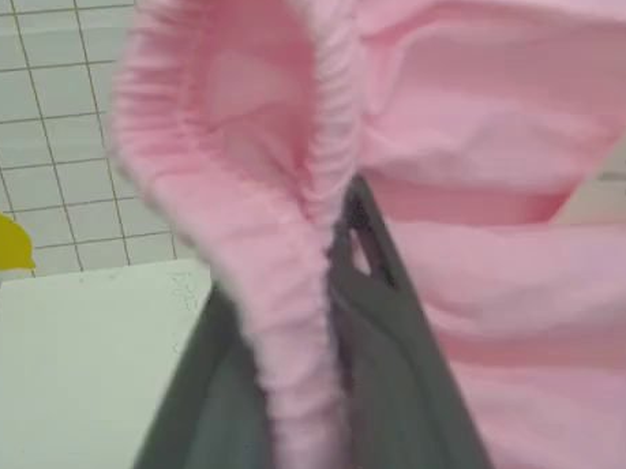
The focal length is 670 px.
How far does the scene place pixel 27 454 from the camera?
52.4 centimetres

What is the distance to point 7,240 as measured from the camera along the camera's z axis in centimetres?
61.9

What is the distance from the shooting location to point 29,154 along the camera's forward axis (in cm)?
56.6

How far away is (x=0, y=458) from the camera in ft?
1.717

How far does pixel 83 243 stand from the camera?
0.639m

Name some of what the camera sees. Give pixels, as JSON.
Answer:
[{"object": "gathered waistband", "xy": [232, 72]}]

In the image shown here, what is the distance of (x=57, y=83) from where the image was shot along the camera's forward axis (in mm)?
531

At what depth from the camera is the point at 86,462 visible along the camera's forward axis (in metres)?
0.520
